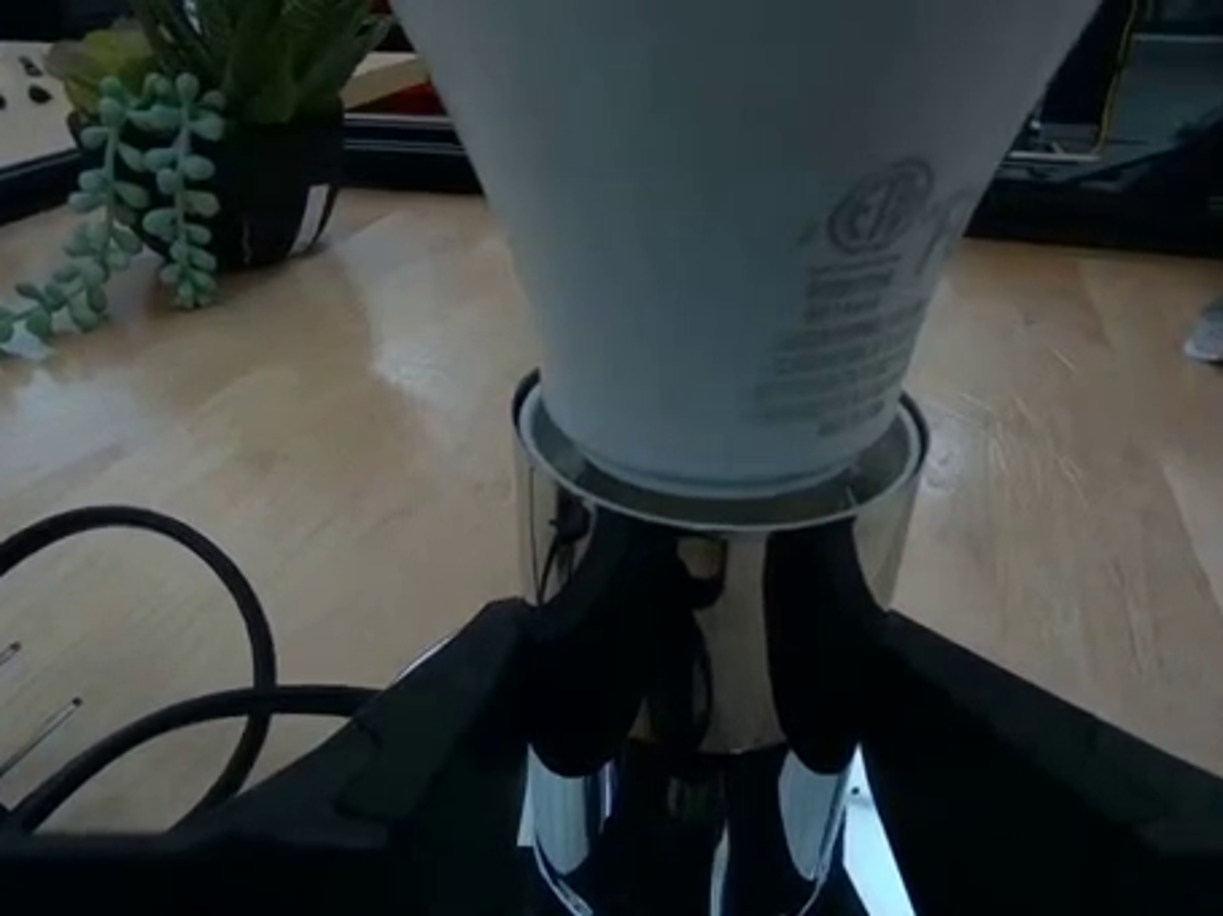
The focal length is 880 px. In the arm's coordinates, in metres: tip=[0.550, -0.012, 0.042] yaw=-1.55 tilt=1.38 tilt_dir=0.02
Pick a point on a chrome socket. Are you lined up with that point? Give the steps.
Chrome socket: pixel (712, 674)
Where the gripper would land if lowered straight down: (669, 857)
Offset right in the picture ≈ 0.000 m
Offset up in the picture ≈ -0.019 m (measured parallel to the ground, though from here the point appears above the landing spot)
Picture right, in the arm's axes = (cos(yaw), sin(yaw)) = (cos(-1.55), sin(-1.55)) = (0.021, -1.000)
Picture up, in the arm's axes = (-sin(yaw), cos(yaw)) = (1.000, 0.021)
Move = offset right · picture right + offset up · picture up = 0.000 · (0.021, -1.000) + (-0.019) · (1.000, 0.021) = (-0.019, 0.000) m
Goal = tip + move = (0.550, -0.012) + (-0.019, 0.000) = (0.531, -0.012) m
Length of the move = √((-0.019)² + 0.000²) = 0.019 m
Lined up (within 0.02 m)? 0.019 < 0.02, so yes
